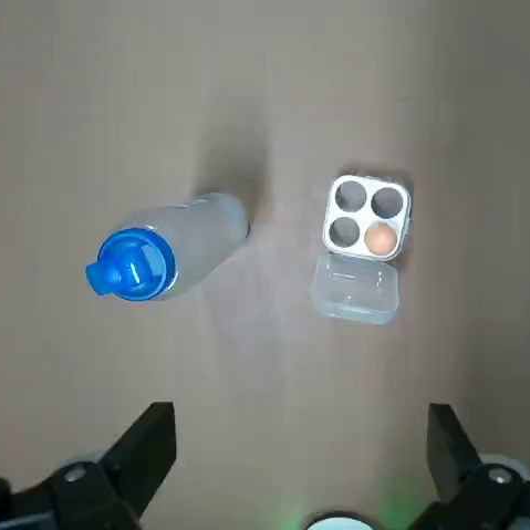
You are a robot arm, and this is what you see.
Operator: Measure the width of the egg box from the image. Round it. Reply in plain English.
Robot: Best guess: 4 in.
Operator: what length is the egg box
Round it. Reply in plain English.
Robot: That's around 7 in.
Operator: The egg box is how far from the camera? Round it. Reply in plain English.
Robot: The depth is 22 in.
